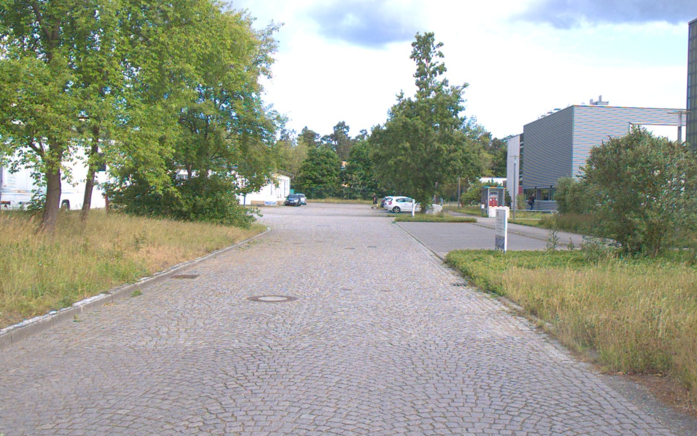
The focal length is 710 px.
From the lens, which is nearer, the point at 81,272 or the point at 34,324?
the point at 34,324

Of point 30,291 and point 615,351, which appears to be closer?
point 615,351

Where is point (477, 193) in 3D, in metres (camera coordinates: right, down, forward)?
(12.51, -2.27, 68.68)

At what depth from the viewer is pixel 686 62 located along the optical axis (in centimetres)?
3605

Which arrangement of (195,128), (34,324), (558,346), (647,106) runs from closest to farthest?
1. (558,346)
2. (34,324)
3. (195,128)
4. (647,106)

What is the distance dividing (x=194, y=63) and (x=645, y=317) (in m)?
14.0

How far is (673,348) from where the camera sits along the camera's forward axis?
20.2 ft

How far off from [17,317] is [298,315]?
11.1 ft

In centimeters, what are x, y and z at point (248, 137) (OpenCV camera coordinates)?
(-380, -293, 2705)

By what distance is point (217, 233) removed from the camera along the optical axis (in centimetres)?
2379

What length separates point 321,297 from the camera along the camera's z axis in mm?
11342

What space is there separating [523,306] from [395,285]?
3453mm

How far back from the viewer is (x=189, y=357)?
7.10 metres

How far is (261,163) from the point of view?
26.8 metres

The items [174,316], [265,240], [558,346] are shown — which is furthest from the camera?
[265,240]

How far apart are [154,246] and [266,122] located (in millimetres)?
9905

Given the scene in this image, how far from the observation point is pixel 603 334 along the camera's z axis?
23.8 feet

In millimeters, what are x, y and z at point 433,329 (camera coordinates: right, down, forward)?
(1025, 1282, 8600)

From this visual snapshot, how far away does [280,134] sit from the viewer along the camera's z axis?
25.8 metres

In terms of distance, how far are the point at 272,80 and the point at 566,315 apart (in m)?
21.4

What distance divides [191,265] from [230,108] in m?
11.2

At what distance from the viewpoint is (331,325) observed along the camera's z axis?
876cm

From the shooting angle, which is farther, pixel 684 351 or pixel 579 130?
pixel 579 130
